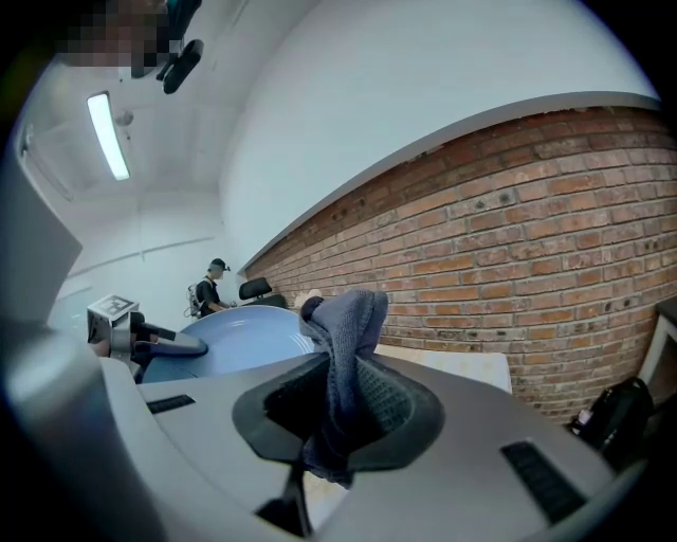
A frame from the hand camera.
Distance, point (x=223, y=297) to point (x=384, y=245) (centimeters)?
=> About 295.5 cm.
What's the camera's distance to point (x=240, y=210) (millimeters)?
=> About 1686 mm.
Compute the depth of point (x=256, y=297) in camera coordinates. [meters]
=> About 1.655 m.
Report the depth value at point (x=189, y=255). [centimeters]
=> About 220.8 cm.
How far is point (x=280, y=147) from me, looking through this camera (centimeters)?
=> About 87.4 cm.
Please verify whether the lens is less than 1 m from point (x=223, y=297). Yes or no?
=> No.
